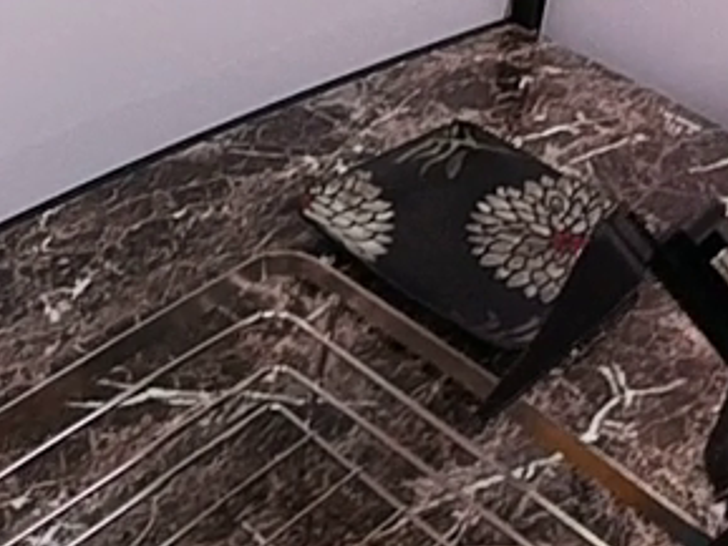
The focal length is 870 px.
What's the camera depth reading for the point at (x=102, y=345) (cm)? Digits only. 48.6
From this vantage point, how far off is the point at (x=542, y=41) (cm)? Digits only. 88.4
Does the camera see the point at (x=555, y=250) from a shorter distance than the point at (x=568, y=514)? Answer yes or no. No
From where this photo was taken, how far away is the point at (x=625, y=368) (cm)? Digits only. 51.4
